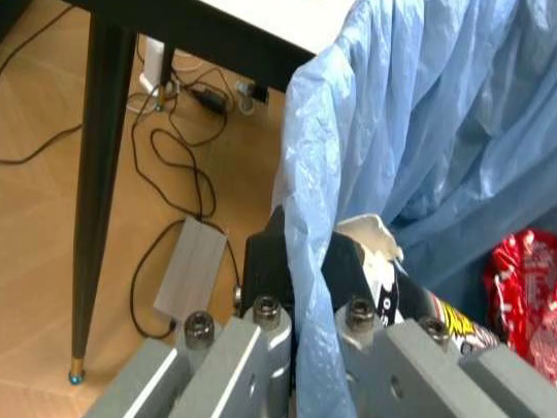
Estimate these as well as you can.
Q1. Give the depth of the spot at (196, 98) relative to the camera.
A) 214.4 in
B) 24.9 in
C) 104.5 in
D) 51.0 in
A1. D)

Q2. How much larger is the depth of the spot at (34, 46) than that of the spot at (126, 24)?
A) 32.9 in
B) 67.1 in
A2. A)

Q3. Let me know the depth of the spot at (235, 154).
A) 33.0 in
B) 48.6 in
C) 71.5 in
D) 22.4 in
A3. B)

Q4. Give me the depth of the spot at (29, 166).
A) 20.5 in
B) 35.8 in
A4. B)

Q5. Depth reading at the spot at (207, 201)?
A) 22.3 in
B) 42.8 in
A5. B)

